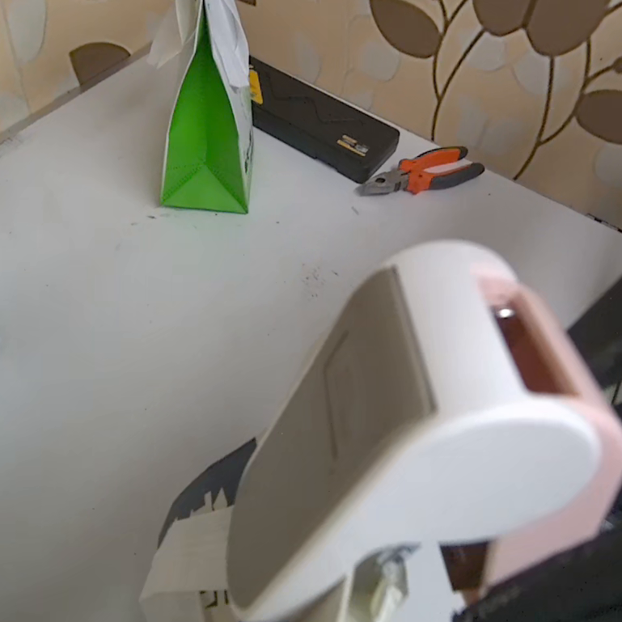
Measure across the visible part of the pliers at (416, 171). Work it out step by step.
Real span ≈ 13.6 cm
Opposite edges: (367, 181), (476, 161)
Span in pixels = √((476 - 367)² + (181 - 161)²) = 111 px
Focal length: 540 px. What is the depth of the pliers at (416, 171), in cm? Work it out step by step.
Distance from the camera = focal length × real span / span in pixels = 540 × 13.6 / 111 = 66.2 cm
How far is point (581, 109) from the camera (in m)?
0.65
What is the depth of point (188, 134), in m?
0.53
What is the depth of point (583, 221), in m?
0.63
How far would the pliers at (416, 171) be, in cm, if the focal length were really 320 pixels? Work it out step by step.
Distance from the camera = focal length × real span / span in pixels = 320 × 13.6 / 111 = 39.2 cm
